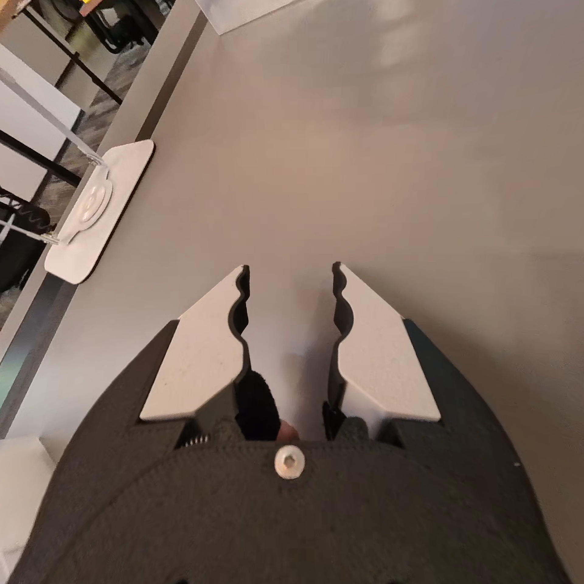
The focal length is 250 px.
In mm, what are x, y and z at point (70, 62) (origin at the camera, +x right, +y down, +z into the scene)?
(-3617, -3741, 3994)

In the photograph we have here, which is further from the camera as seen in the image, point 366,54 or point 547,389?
point 366,54

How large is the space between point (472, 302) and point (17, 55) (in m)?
5.674

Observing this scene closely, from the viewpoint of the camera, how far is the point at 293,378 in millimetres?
152

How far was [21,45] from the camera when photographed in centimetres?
328.1

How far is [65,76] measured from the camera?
12.692 ft

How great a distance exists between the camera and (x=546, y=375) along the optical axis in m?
0.103

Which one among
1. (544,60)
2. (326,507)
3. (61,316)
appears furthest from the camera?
(61,316)

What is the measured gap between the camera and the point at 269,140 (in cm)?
23.8

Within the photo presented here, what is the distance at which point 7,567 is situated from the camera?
143 mm

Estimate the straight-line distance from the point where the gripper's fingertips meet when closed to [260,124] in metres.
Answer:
0.190

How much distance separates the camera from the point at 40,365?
297 mm

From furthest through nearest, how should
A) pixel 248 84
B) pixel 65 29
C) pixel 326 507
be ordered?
pixel 65 29 > pixel 248 84 > pixel 326 507

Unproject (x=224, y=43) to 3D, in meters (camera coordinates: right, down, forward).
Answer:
(-0.099, -0.361, 0.356)

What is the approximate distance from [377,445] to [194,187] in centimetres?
29.2

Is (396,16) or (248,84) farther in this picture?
(248,84)

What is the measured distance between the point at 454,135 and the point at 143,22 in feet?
8.748

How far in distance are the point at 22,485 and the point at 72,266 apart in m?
0.251

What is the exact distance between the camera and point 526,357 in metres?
0.108

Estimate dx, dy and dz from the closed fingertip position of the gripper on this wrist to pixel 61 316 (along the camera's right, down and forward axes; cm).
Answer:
(-29.4, 4.7, 16.1)

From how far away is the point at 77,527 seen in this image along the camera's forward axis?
0.144 feet

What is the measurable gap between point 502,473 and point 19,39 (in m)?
5.959

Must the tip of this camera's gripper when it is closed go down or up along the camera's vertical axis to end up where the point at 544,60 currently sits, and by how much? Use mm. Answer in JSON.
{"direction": "up", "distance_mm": 121}

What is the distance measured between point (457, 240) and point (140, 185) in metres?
0.371

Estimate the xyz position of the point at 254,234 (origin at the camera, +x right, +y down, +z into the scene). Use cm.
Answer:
(-3.1, -4.8, 20.6)

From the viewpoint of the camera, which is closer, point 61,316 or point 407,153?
point 407,153

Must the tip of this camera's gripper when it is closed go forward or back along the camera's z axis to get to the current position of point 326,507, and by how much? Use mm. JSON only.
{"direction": "back", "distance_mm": 108}
